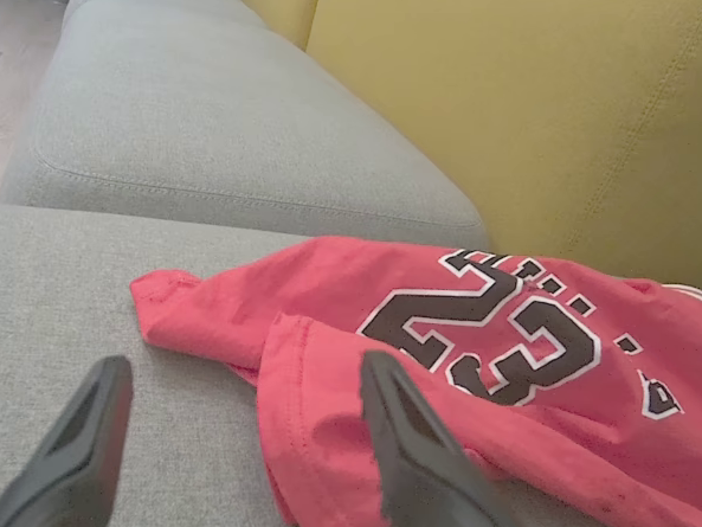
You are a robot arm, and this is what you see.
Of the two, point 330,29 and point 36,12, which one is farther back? point 36,12
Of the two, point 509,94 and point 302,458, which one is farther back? point 509,94
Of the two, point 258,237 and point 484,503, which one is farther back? point 258,237
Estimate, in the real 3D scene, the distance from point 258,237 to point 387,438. 34.7 centimeters
